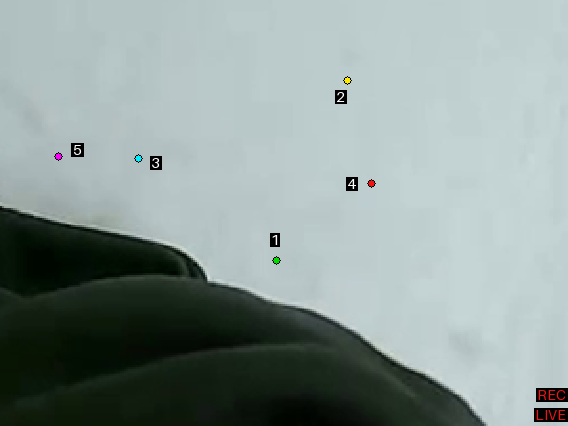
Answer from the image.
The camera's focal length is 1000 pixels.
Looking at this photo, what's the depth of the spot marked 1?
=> Close to 23.2 centimetres.
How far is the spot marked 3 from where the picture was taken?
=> The spot marked 3 sits about 23.7 centimetres away.
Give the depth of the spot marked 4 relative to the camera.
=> Maybe 24.2 centimetres.
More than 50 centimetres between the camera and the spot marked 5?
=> No.
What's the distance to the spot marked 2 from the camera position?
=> Somewhere near 25.0 centimetres.
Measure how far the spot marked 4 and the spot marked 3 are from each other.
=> They're about 5.4 centimetres apart.
